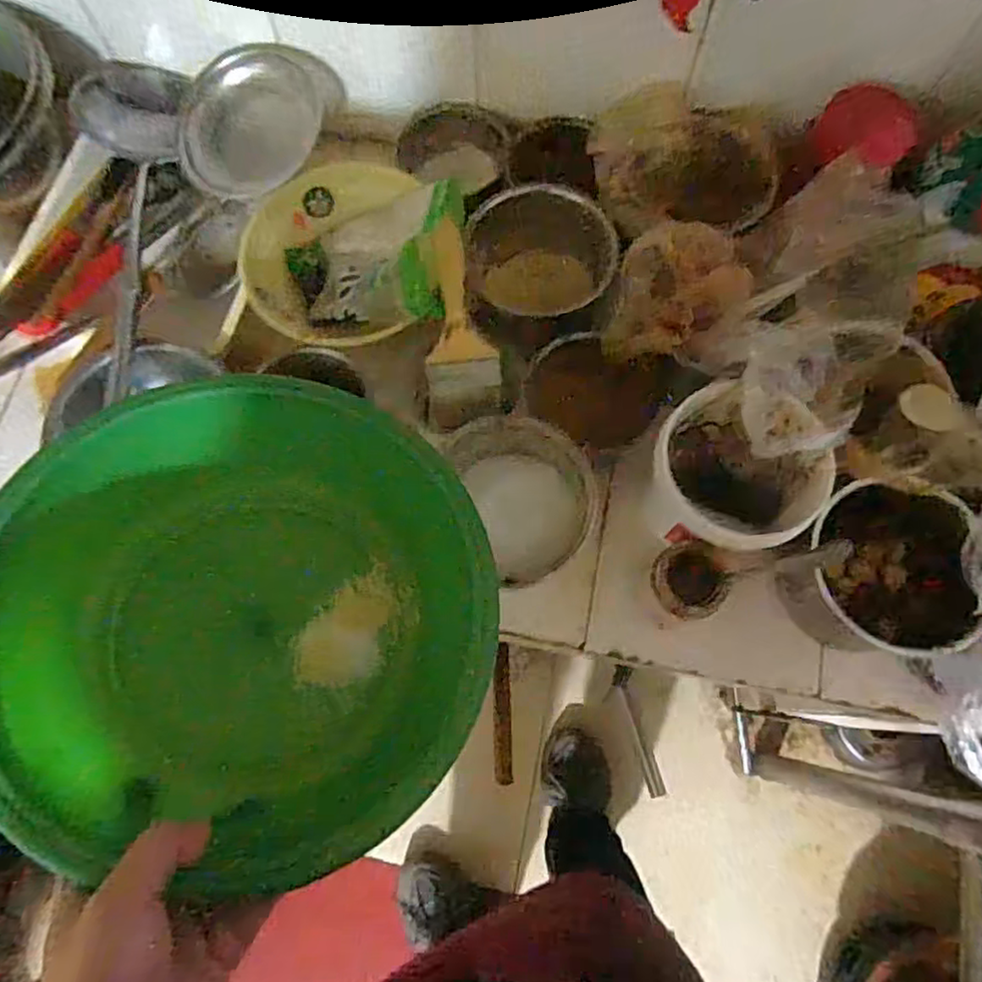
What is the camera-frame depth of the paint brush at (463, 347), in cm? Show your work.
Edge pixels: (462, 283), (466, 415)
Actual size parallel to the image plane ≈ 11.8 cm
Size in pixels = √((466 − 462)² + (415 − 283)²) = 132 px
Focal length ≈ 660 px
Distance = focal length × actual size / size in pixels = 660 × 11.8 / 132 = 59.0 cm
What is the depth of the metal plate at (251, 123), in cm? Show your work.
Edge pixels: (251, 43), (251, 201)
Actual size parallel to the image plane ≈ 16.2 cm
Size in pixels = 201 − 43 = 158 px
Distance = focal length × actual size / size in pixels = 660 × 16.2 / 158 = 67.7 cm
